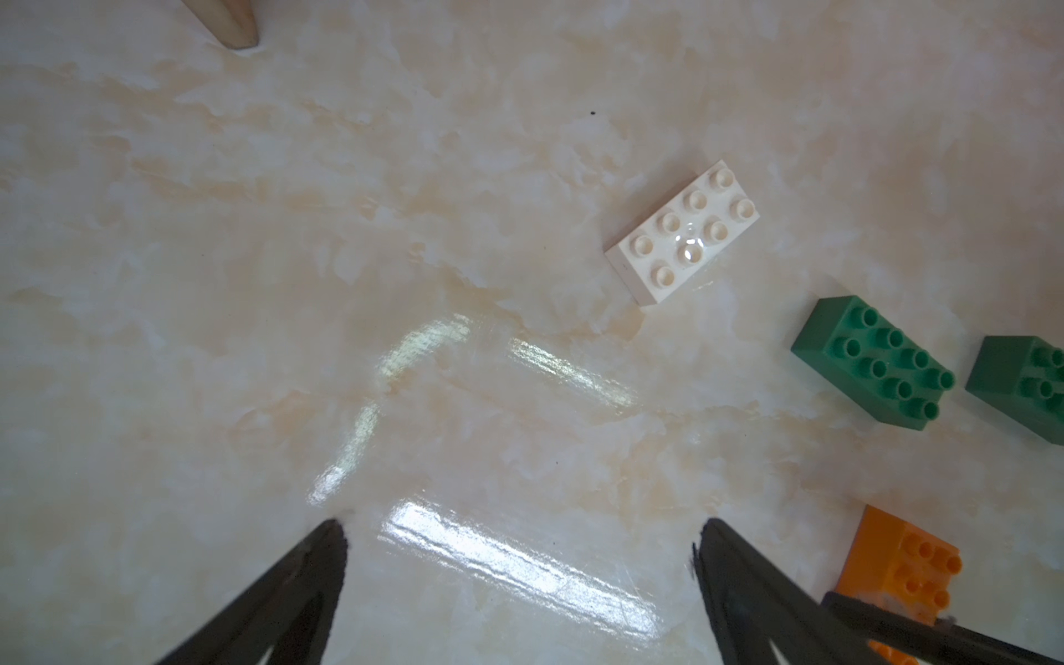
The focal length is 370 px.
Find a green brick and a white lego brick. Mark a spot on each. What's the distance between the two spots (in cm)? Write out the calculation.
Green brick: at (862, 354), depth ≈ 17.8 cm
White lego brick: at (704, 218), depth ≈ 17.0 cm
Gap in the image plane ≈ 9.9 cm
Depth gap = 17.8 − 17.0 = 0.8 cm
Total distance = √(gap in the image plane² + depth gap²) = √(9.9² + 0.8²) = 9.9 cm
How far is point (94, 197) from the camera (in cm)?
16.2
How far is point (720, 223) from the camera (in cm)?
16.8
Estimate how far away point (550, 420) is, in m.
0.18
